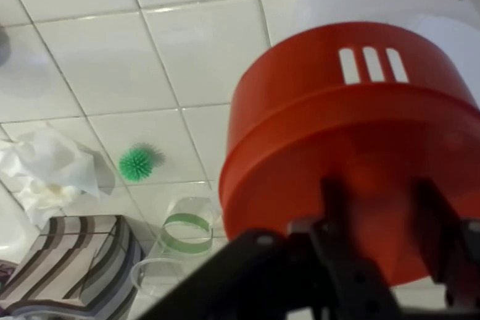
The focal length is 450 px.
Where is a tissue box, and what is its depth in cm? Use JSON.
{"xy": [70, 283], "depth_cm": 54.5}
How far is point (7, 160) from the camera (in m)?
0.510
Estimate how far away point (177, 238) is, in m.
0.571
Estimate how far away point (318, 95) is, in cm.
14.7
